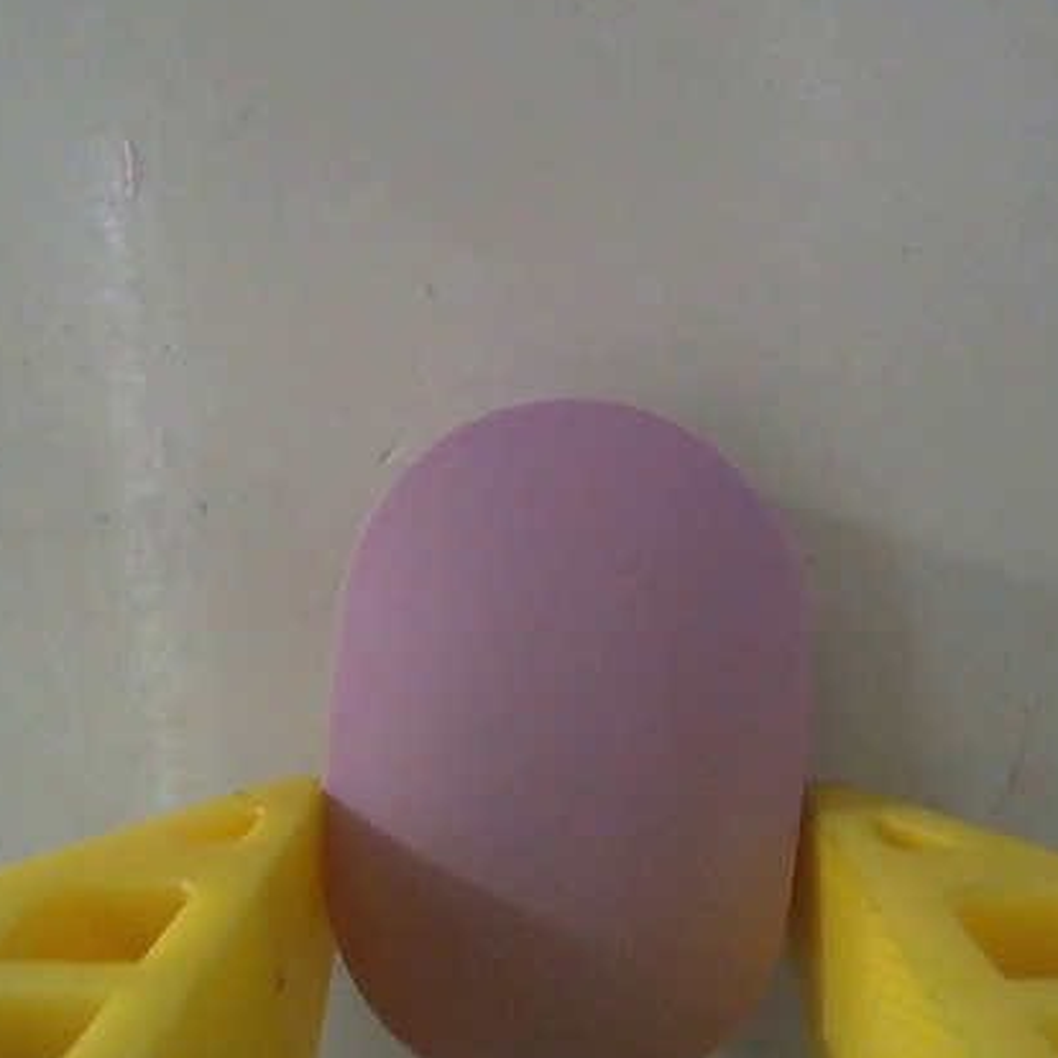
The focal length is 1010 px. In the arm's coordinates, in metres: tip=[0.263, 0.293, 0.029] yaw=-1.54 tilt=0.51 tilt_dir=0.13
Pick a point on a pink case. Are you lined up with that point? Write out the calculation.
Pink case: at (568, 673)
Where the gripper would land: (563, 827)
Offset right in the picture ≈ 0.001 m
Offset up in the picture ≈ 0.017 m
Picture right, in the arm's axes = (cos(yaw), sin(yaw)) = (cos(-1.54), sin(-1.54)) = (0.031, -1.000)
Picture up, in the arm's axes = (-sin(yaw), cos(yaw)) = (1.000, 0.031)
Move = offset right × picture right + offset up × picture up = 0.001 × (0.031, -1.000) + 0.017 × (1.000, 0.031) = (0.017, 0.000) m
New position = tip + move = (0.263, 0.293) + (0.017, 0.000) = (0.280, 0.293) m
Distance to move = √(0.017² + 0.000²) = 0.017 m
Lined up (within 0.02 m)? 0.017 < 0.02, so yes
